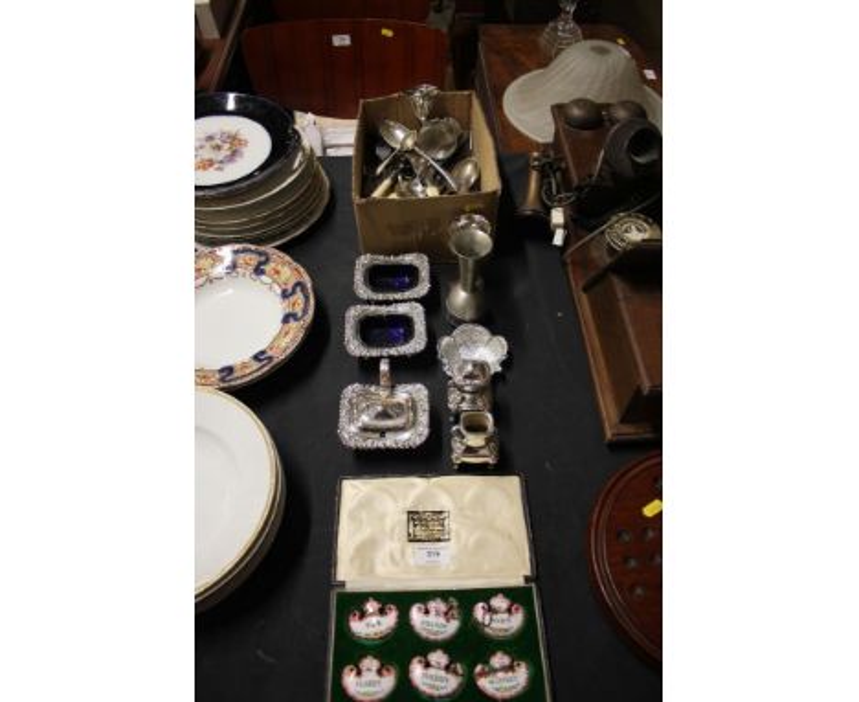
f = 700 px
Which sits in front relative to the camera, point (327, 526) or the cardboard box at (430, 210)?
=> point (327, 526)
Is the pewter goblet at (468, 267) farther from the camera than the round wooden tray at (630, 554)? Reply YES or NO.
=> YES
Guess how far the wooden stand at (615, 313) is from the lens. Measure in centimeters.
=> 95.5 cm
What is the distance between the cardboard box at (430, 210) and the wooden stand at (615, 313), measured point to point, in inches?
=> 12.3 in
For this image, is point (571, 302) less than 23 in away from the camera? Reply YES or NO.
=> NO
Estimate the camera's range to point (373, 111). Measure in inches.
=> 48.6 in
